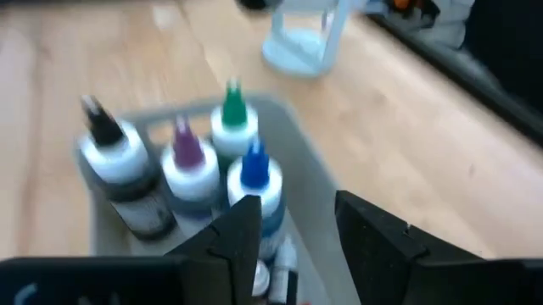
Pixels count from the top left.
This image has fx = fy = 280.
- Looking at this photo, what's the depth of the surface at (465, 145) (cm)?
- About 30.3 cm.
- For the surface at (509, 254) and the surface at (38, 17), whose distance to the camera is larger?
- The surface at (38, 17).
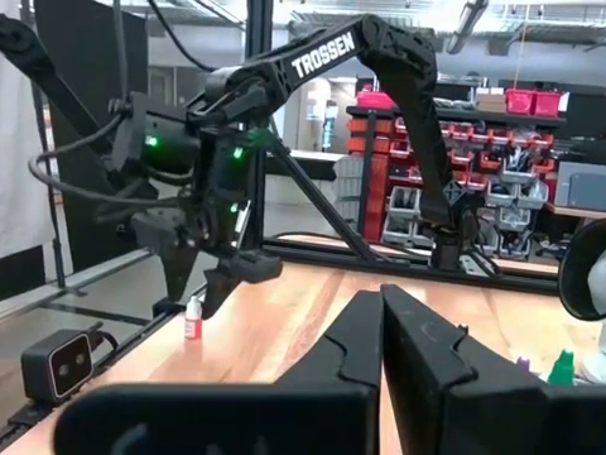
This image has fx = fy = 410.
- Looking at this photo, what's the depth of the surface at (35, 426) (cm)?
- About 34.4 cm.
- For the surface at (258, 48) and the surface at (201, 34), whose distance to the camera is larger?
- The surface at (201, 34).
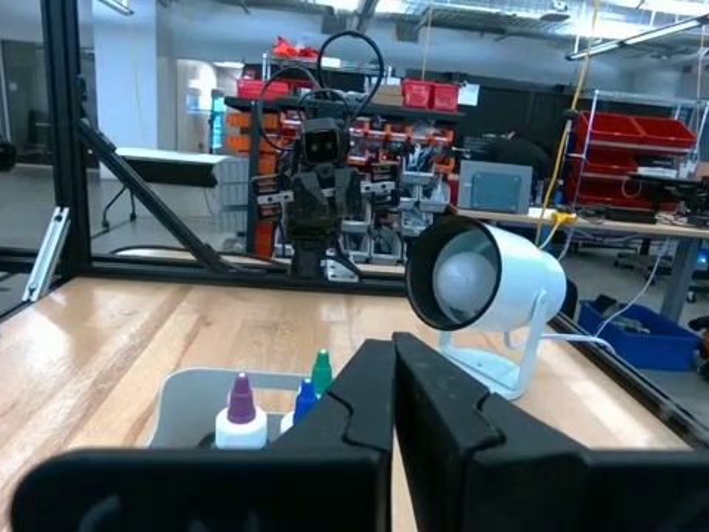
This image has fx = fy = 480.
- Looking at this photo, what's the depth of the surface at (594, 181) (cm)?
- About 385.2 cm.
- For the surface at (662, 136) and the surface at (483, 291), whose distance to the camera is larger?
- The surface at (662, 136).
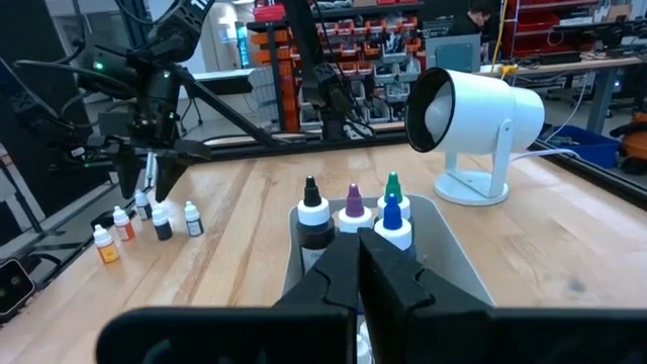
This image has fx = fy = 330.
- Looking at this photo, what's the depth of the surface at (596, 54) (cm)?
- About 229.3 cm.
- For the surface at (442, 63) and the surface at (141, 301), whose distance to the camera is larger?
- The surface at (442, 63).
